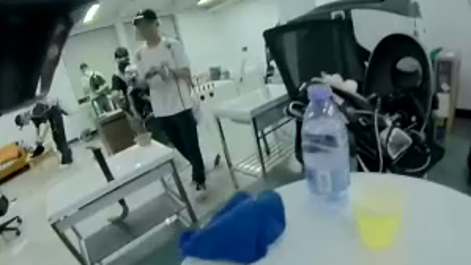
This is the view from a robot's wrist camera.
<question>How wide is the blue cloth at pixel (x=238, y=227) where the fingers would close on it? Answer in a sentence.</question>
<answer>From the image, the width of the blue cloth at pixel (x=238, y=227) is estimated at 8.5 cm.</answer>
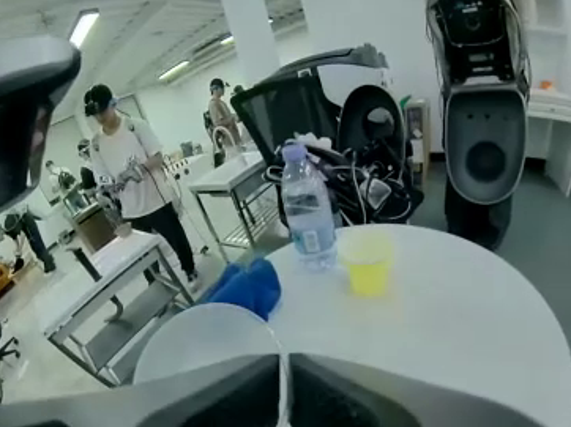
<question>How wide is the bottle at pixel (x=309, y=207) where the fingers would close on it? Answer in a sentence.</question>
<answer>From the image, the width of the bottle at pixel (x=309, y=207) is estimated at 6.2 cm.</answer>
